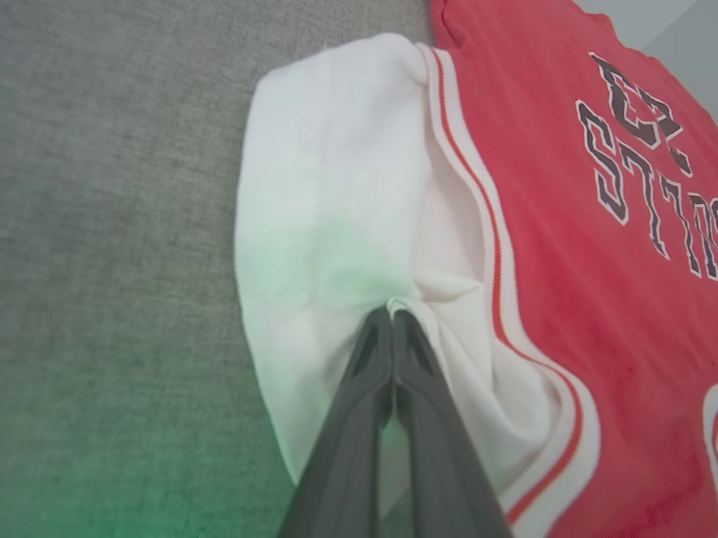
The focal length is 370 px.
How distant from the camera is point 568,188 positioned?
0.455 ft

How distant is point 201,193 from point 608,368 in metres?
0.134

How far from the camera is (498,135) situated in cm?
13.1

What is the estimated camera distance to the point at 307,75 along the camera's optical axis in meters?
0.107

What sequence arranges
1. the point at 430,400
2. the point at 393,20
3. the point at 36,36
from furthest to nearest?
the point at 393,20 > the point at 36,36 > the point at 430,400

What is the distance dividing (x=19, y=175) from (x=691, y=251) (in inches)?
10.47

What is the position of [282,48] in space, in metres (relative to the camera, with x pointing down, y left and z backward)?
(-0.069, 0.024, -0.115)

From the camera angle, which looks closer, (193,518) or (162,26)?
(193,518)

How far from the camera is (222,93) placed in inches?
4.03

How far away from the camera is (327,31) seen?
0.125m

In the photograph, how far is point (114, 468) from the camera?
2.94 inches

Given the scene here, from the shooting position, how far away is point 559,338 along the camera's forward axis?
4.44 inches

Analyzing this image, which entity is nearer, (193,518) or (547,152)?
(193,518)

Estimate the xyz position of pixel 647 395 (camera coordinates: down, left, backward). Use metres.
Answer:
(0.045, -0.100, -0.119)

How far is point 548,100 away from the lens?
155mm

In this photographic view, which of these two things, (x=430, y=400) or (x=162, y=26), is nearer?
(x=430, y=400)

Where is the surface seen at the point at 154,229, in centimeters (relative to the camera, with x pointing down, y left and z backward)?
(-0.9, 4.6, -8.7)

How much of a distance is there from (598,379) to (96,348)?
13.6cm

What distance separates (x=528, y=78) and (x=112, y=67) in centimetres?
15.2

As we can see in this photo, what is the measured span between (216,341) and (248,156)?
0.152ft

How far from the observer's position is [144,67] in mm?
97

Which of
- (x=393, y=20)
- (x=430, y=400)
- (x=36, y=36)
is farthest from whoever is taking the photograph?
(x=393, y=20)

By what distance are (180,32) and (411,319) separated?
0.101 meters
